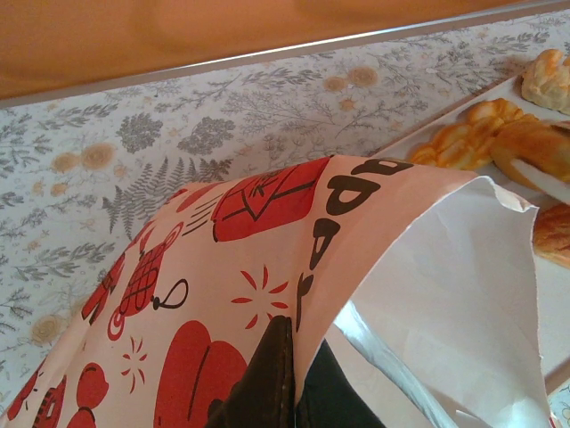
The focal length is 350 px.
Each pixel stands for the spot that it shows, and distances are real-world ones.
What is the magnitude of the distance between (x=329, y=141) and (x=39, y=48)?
0.399 metres

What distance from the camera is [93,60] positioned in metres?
0.481

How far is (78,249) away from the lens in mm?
373

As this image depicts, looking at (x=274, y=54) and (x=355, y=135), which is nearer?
(x=355, y=135)

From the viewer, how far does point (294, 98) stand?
0.454 m

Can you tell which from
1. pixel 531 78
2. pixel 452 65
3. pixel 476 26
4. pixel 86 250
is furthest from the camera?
pixel 476 26

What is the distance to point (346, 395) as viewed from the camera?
5.7cm

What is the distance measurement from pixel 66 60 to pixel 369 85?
0.414 meters

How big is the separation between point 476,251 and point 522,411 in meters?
0.084

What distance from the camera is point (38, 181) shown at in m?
0.414

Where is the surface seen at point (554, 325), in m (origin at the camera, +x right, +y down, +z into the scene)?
(0.246, 0.102, 0.314)

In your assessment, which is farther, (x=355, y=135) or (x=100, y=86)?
(x=100, y=86)

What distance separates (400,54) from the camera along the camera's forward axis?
48.1 centimetres

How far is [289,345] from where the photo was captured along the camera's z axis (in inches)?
2.99

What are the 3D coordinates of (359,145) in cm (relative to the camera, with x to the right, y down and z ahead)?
(8.8, -8.1, 41.6)

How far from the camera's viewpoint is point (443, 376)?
0.168 m

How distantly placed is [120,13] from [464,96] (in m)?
0.451
